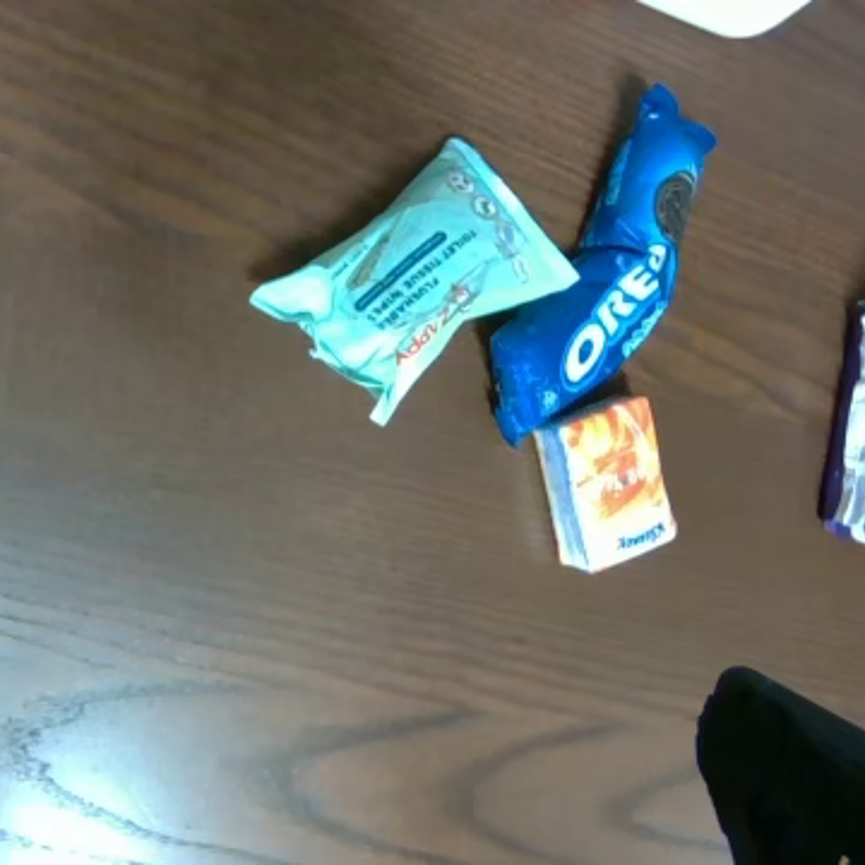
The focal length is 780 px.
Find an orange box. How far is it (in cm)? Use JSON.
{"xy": [599, 455], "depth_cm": 36.1}
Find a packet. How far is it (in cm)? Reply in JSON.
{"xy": [455, 255], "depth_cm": 31.9}
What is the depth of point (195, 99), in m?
0.329
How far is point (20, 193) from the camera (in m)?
0.309
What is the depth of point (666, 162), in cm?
35.9
